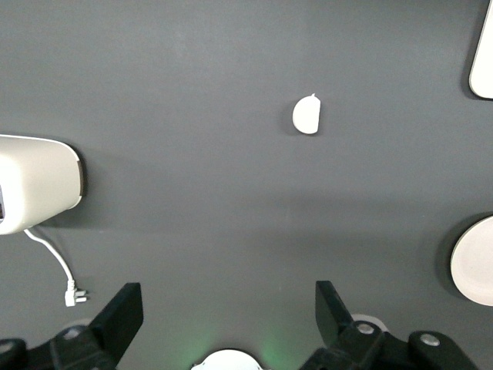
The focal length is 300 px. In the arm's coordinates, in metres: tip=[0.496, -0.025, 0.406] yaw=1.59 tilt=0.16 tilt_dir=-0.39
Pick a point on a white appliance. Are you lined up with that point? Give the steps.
White appliance: pixel (35, 181)
Spot straight below the gripper: (256, 171)
Gap right in the image ≈ -0.331 m
Gap up in the image ≈ 0.011 m (measured in the arm's xy plane; from this camera angle, the point appears below the landing spot)
Image right, in the arm's axes = (cos(yaw), sin(yaw)) = (cos(1.59), sin(1.59)) = (-0.019, 1.000)
Image up, in the arm's axes = (-sin(yaw), cos(yaw)) = (-1.000, -0.019)
Move = gap right * image right + gap up * image up = -0.331 * (-0.019, 1.000) + 0.011 * (-1.000, -0.019) = (-0.005, -0.331) m
New position = tip + move = (0.496, -0.025) + (-0.005, -0.331) = (0.491, -0.356) m
Distance to move = sqrt((-0.005)^2 + (-0.331)^2) = 0.331 m
Lined up (within 0.02 m)? 0.331 >= 0.02, so no
